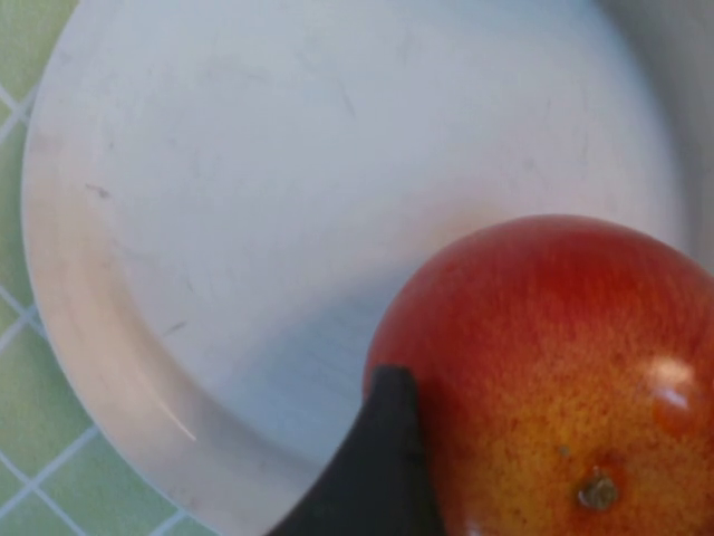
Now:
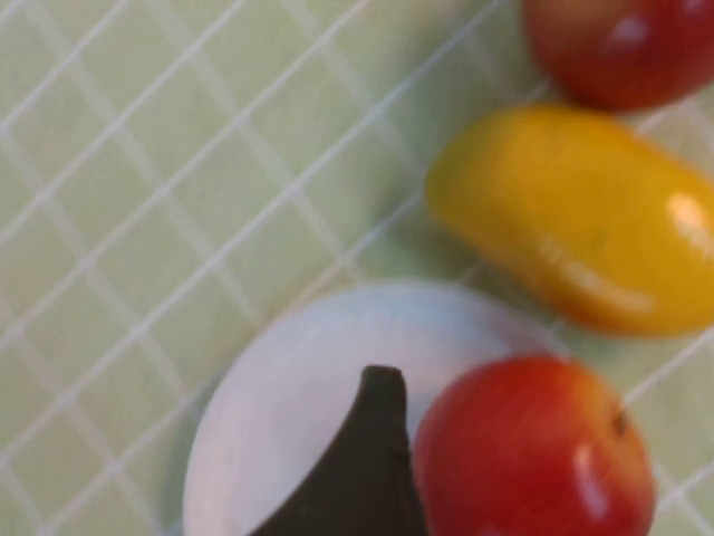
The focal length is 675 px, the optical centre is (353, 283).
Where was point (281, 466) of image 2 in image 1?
[192, 224]
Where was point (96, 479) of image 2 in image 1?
out of view
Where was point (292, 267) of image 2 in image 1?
out of view
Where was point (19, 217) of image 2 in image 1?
out of view
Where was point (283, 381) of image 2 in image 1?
[178, 84]
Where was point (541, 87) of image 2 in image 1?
out of view
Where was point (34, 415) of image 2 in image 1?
out of view
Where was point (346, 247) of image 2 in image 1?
out of view
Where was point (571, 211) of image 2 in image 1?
out of view
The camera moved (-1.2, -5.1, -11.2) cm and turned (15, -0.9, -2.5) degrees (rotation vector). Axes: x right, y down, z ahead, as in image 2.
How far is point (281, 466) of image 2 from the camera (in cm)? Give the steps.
In image 1: (192, 224)
Lens distortion: small
Corrected for the turn = (192, 224) rotated by (-15, 0.9, 2.5) degrees = (200, 395)
Shift in x = 200 - 281 = -81 px
Pixels from centre = 200 - 353 = -153 px
Depth = (focal length * move right - pixels from centre * move ahead) / shift = (675 * (-1.2) - (-153) * (-11.2)) / (-81) = (-810 - 1713.6) / (-81) = -2523.6 / (-81) = 31.2 cm
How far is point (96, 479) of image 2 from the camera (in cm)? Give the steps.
In image 1: out of view, so can't triangulate
Estimated depth ~ 33.0 cm
